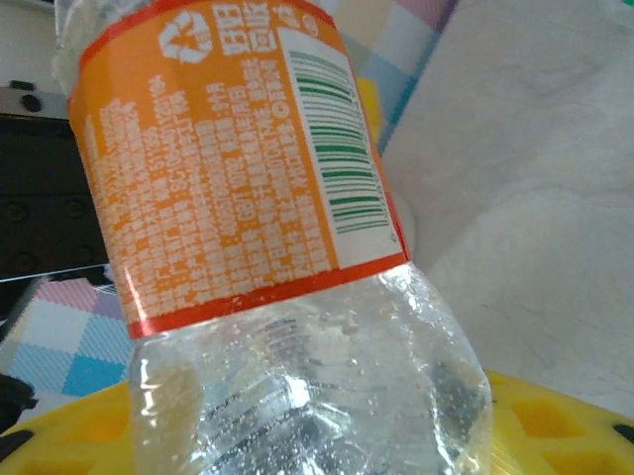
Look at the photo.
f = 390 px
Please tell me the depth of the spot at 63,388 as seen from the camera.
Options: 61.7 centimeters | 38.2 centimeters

61.7 centimeters

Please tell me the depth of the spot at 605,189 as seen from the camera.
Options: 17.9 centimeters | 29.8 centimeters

29.8 centimeters

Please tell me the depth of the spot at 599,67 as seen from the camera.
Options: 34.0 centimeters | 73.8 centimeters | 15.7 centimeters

34.0 centimeters

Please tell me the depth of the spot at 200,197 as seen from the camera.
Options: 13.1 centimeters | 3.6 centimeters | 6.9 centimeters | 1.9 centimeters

6.9 centimeters

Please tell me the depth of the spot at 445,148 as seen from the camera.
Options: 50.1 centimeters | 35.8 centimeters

50.1 centimeters

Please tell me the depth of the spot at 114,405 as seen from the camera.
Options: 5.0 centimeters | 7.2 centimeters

7.2 centimeters

